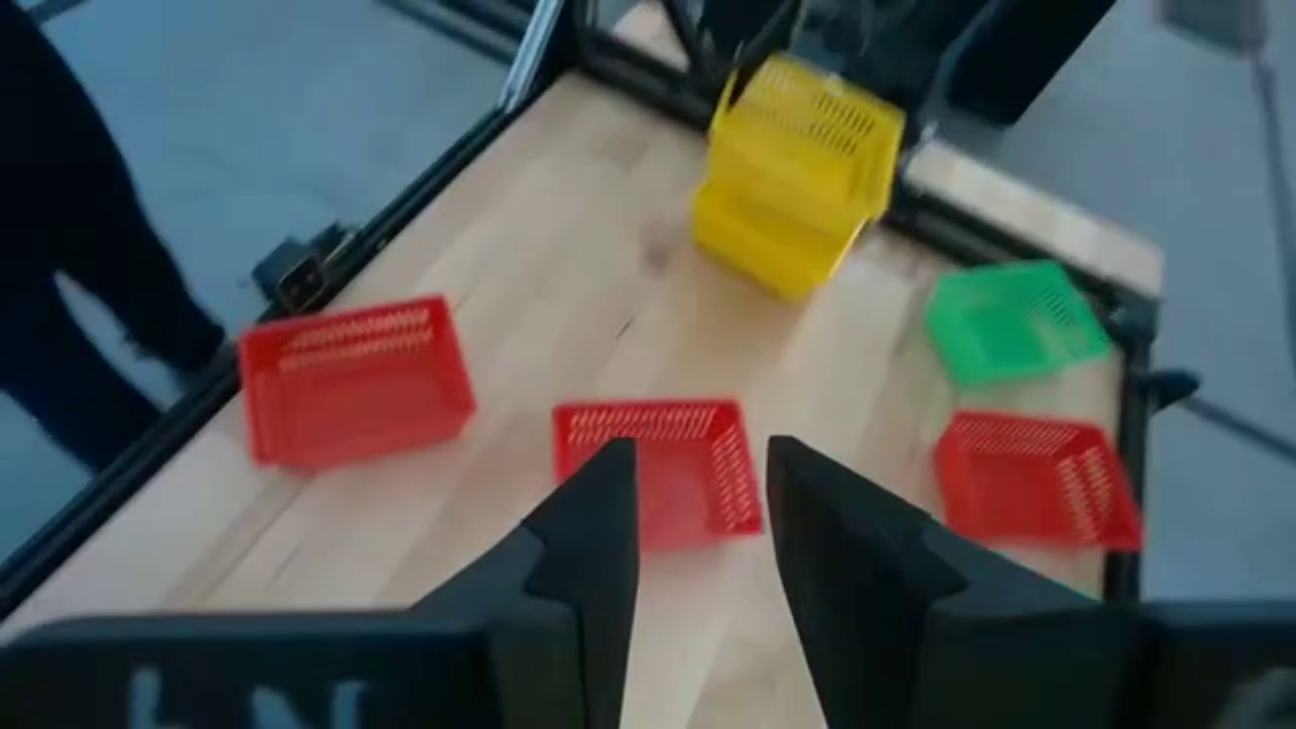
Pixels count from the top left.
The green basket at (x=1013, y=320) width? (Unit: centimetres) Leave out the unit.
16.4
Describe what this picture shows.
A gripper's two dark fingers point toward a light wooden table holding red, green and yellow plastic baskets, with a person's dark-clothed legs at the left.
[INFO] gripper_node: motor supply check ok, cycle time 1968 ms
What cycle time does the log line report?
1968 ms
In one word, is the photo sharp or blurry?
Blurry
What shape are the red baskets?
The red baskets are roughly rectangular with open tops.
